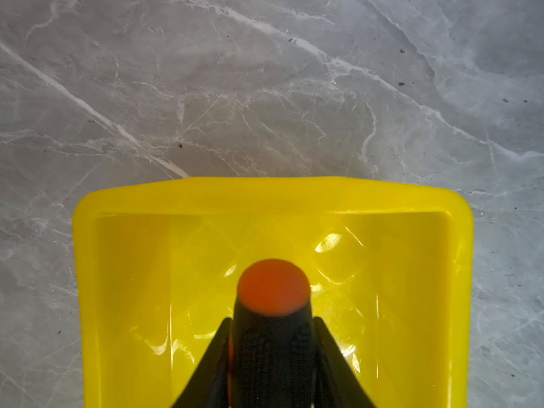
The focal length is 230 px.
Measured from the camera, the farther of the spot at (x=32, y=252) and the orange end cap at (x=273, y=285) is the spot at (x=32, y=252).
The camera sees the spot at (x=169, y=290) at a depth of 18cm.
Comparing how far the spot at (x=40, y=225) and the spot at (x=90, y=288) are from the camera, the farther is the spot at (x=40, y=225).
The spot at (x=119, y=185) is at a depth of 18cm.
